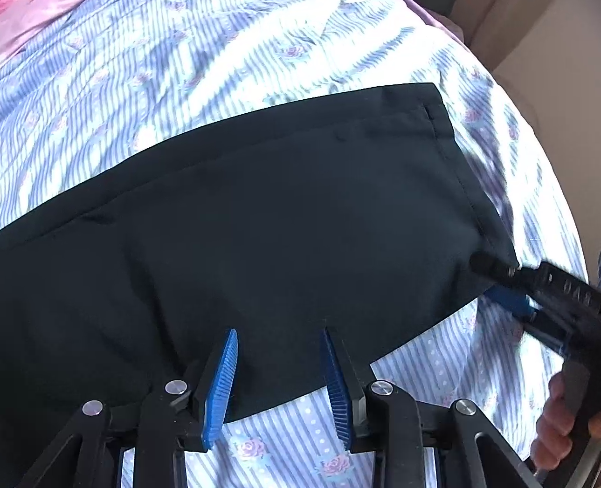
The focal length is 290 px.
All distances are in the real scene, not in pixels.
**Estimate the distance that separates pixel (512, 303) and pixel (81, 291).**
0.337m

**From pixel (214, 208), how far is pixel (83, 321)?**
0.130m

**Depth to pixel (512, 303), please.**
0.186m

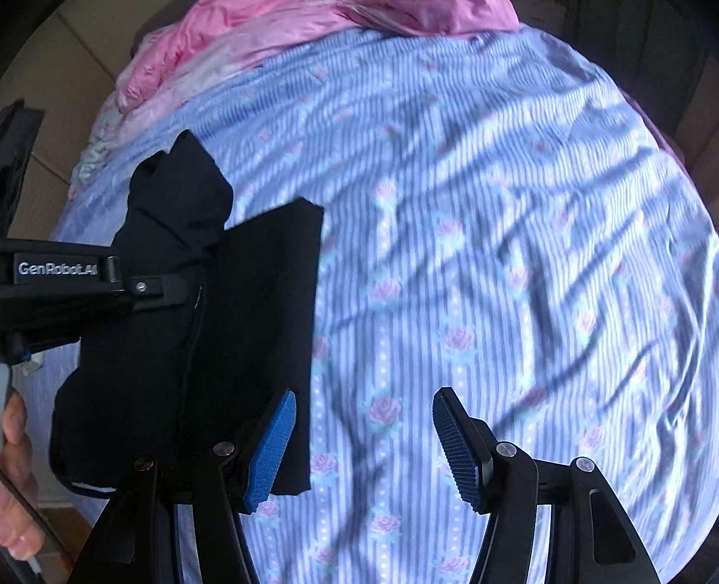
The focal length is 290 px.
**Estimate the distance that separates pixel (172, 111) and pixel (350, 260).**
0.504m

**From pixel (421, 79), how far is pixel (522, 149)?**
0.156m

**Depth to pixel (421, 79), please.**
0.270m

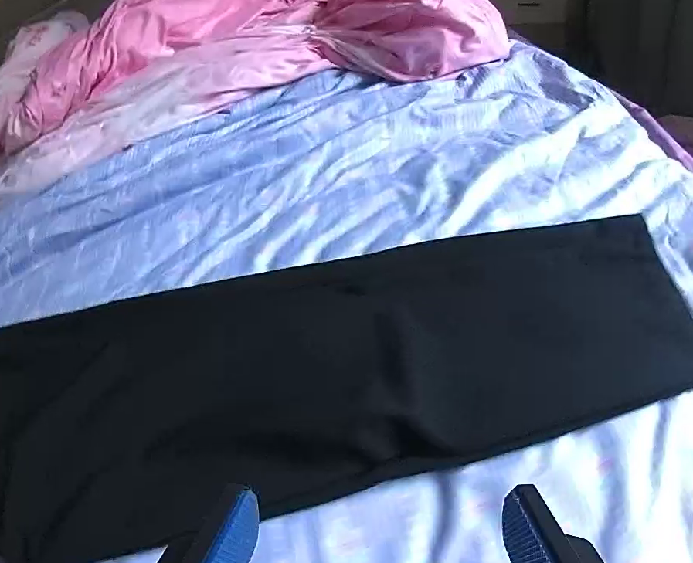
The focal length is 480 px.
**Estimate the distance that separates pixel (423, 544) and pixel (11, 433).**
0.398m

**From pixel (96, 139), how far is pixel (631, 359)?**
0.759m

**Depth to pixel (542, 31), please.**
1.621m

